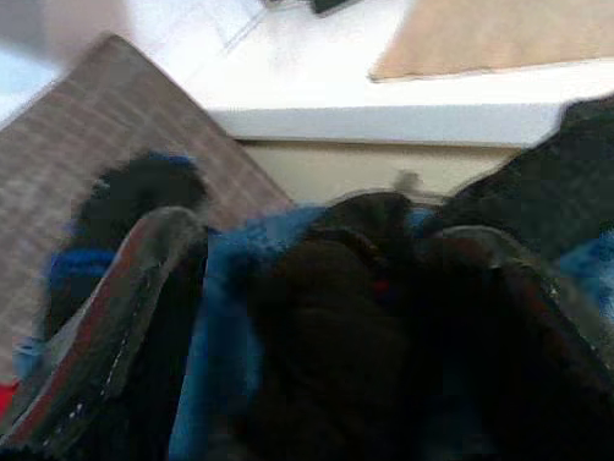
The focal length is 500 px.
- lens-to-surface at (44,232) distance: 37.0cm
- sensor-to-surface at (480,198) distance: 10.7cm
- distance the surface at (533,264) to the dark garment at (323,318): 3.5cm
- the surface at (67,166) camera range: 38.8cm
- depth to the dark garment at (323,318): 8.9cm
- nearest to cam (the surface at (533,264)|the surface at (449,158)): The surface at (533,264)
